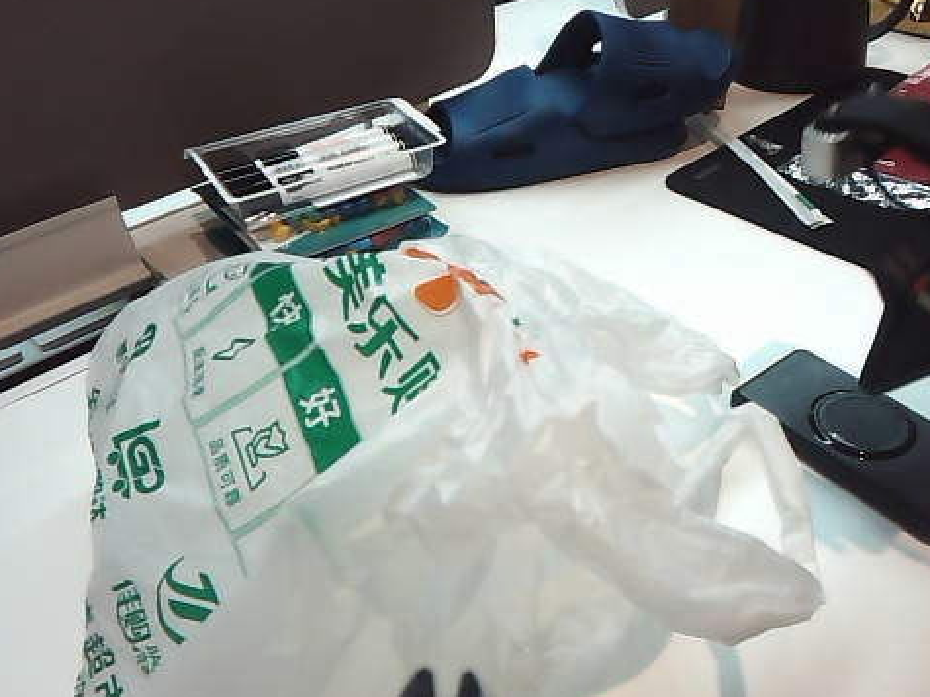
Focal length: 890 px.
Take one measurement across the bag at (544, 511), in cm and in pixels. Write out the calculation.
True span ≈ 27.2 cm
Edges: (95, 548), (799, 491)
Apparent span = √((799 - 95)² + (548 - 491)²) = 706 px
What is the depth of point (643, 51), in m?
0.770
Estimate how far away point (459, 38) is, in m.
0.877
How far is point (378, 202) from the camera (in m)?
0.675
